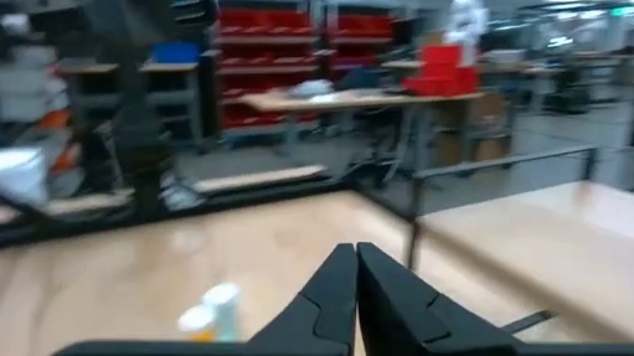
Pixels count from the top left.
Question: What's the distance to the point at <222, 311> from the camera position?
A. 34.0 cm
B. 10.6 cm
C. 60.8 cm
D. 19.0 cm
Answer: A

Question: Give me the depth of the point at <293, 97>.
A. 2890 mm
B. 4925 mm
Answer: A

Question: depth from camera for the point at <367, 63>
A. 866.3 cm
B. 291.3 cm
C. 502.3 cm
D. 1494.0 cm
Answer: C

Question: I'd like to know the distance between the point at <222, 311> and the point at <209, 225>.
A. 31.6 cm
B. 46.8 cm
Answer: A

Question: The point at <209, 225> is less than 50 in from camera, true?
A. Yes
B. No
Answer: A

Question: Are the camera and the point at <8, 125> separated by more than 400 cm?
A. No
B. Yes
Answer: A

